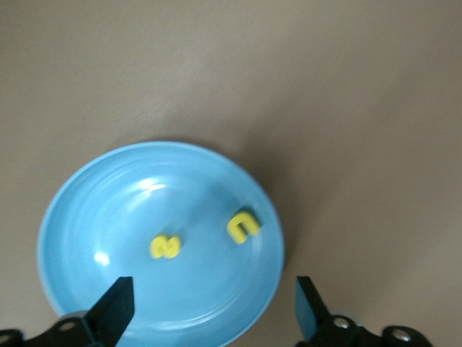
jaw tip to the blue plate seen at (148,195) distance: 104 mm.
